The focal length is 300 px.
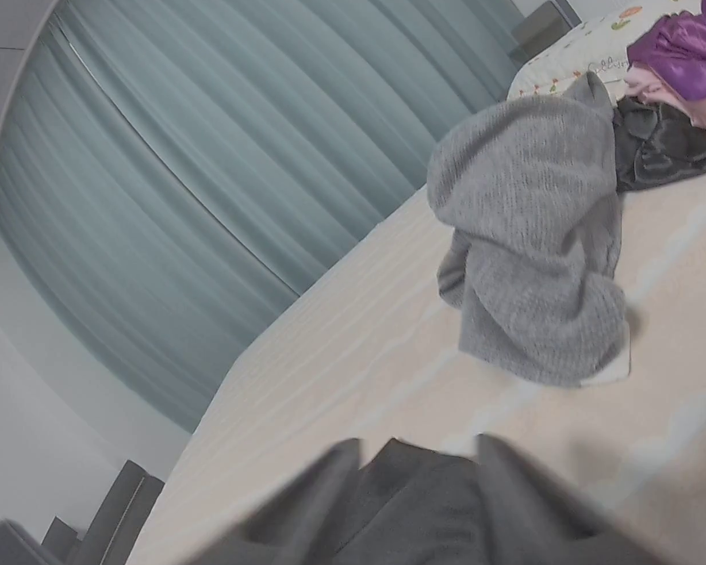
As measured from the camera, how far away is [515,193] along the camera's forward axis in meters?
0.15

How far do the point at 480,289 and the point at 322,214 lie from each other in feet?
4.17

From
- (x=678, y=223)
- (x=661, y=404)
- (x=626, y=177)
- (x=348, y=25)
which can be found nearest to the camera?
(x=661, y=404)

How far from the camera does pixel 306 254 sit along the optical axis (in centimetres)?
145.3

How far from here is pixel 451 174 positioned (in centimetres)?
21.2

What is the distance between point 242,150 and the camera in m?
1.29

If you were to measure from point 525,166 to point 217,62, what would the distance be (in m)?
1.54

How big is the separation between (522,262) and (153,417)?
2678 millimetres

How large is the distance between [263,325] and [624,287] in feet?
5.45

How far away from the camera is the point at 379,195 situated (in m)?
1.31

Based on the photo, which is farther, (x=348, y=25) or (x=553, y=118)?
(x=348, y=25)

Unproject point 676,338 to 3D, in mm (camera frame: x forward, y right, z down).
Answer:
(89, 152, 27)

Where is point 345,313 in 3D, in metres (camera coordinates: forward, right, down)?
(0.541, -0.014, 0.056)

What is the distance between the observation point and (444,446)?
0.537 feet

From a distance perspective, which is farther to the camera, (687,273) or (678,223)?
(678,223)

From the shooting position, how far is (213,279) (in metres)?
1.57

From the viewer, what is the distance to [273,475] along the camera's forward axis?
29.9 cm

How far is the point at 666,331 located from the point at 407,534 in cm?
16.7

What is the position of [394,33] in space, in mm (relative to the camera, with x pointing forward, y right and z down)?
(1041, 128, -1060)

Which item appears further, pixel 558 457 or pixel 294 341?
pixel 294 341

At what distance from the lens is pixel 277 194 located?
1.36m

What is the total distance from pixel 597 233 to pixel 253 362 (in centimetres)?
97.4

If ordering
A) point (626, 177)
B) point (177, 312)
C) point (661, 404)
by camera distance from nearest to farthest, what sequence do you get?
point (661, 404) → point (626, 177) → point (177, 312)
